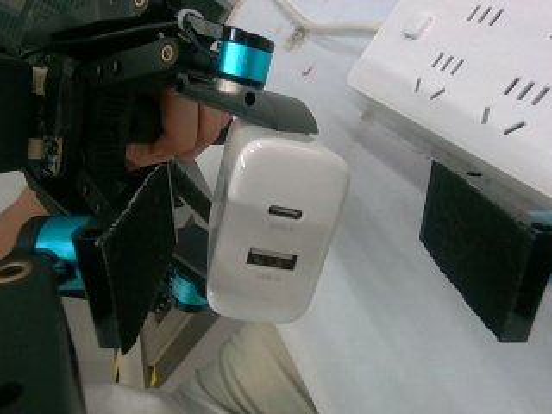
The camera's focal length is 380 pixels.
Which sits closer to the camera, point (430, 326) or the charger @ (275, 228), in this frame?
Should be the charger @ (275, 228).

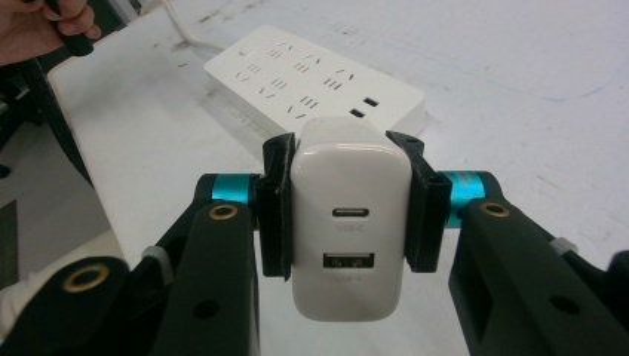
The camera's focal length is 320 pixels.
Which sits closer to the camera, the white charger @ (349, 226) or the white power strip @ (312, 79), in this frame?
Should be the white charger.

